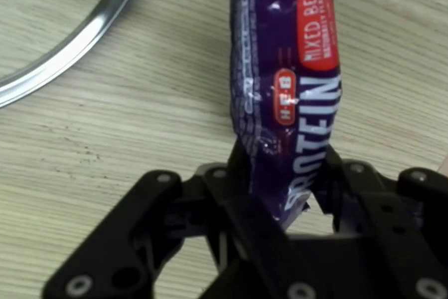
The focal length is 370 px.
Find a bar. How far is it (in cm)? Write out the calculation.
Pixel: (277, 39)
Edges: (230, 84), (341, 84)
Size in pixels = 341 - 230 = 111 px
Physical size: about 3.7 cm
Distance from the camera = focal length * physical size / size in pixels = 370 * 3.7 / 111 = 12.3 cm
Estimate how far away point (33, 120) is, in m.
0.199
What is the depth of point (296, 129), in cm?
12.0
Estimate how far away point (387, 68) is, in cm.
20.7
